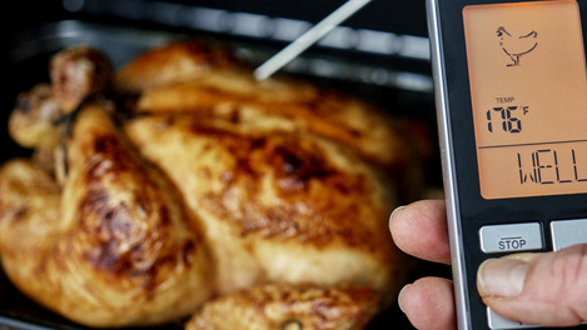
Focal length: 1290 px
1. Length of the orange lcd screen @ (531, 100), in cm? Roughly is fine.
7 centimetres.
2. Would you mind estimating how wide the orange lcd screen @ (531, 100) is, in cm? Roughly is fine.
4 centimetres.
3. If you stretched a string from the black plastic casing @ (538, 206) straight to the digital thermometer @ (527, 139), how long would it be, in cm? Roughly is fine.
2 centimetres.
4. Please tell me the depth of the black plastic casing as seen from the camera. I need it in cm. Roughly is fine.
43 centimetres.
